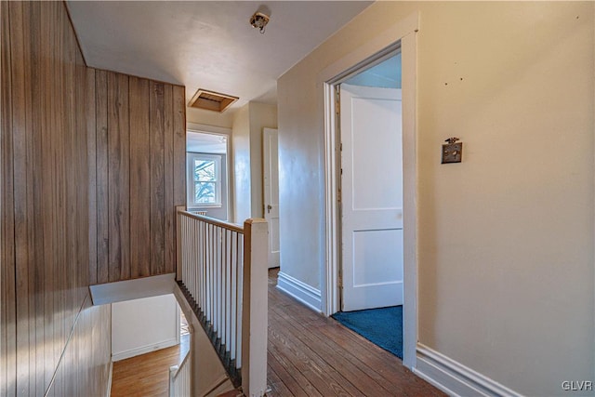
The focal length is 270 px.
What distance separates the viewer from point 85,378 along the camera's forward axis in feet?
7.06

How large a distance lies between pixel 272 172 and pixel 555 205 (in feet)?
10.5

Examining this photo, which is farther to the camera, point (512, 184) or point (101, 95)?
point (101, 95)

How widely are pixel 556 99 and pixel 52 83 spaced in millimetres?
2385

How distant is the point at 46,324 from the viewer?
1.30 metres

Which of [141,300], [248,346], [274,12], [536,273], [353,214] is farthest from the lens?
[141,300]

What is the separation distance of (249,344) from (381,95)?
2105 millimetres

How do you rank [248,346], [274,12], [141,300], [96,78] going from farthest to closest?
[141,300], [96,78], [274,12], [248,346]

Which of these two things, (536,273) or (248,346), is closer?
(536,273)

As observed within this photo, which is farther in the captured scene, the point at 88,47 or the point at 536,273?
the point at 88,47

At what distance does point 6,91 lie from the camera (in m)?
1.00

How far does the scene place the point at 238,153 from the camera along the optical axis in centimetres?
415

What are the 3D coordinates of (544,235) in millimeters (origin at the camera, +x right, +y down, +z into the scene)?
(957, 144, 1051)

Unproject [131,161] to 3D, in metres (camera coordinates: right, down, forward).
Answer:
(-1.73, -0.39, 2.82)

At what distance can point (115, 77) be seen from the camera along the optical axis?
2730mm

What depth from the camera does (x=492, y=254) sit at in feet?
3.96

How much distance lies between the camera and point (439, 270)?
1413 millimetres

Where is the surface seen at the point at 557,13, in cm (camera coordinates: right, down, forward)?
(96, -69, 100)

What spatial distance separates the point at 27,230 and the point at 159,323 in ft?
14.0

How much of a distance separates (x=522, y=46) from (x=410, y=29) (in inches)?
23.4

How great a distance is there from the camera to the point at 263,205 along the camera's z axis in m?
3.86

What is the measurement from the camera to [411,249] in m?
1.53

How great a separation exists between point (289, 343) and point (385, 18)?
2.21 metres
